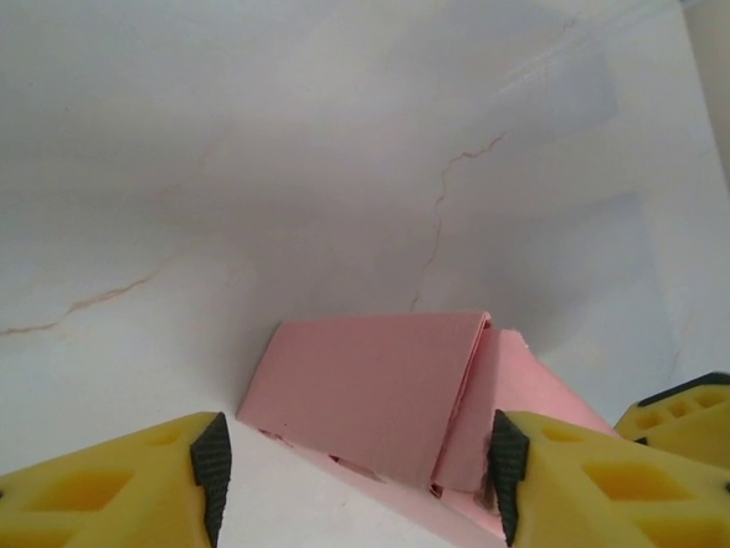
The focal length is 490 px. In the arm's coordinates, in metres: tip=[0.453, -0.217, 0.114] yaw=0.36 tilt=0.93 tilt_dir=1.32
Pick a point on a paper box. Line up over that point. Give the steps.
Paper box: at (385, 400)
Going straight down, the gripper lands at: (193, 415)
Gap right in the image ≈ 0.020 m
Gap up in the image ≈ 0.005 m
Image right, in the arm's axes = (cos(yaw), sin(yaw)) = (cos(0.36), sin(0.36)) = (0.936, 0.352)
Image up, in the arm's axes = (-sin(yaw), cos(yaw)) = (-0.352, 0.936)
Move = gap right × image right + gap up × image up = 0.020 × (0.936, 0.352) + 0.005 × (-0.352, 0.936) = (0.017, 0.012) m
Target = tip + move = (0.453, -0.217) + (0.017, 0.012) = (0.470, -0.205) m
Length of the move = √(0.017² + 0.012²) = 0.021 m
Already lined up (within 0.02 m)? 0.021 ≥ 0.02, so no
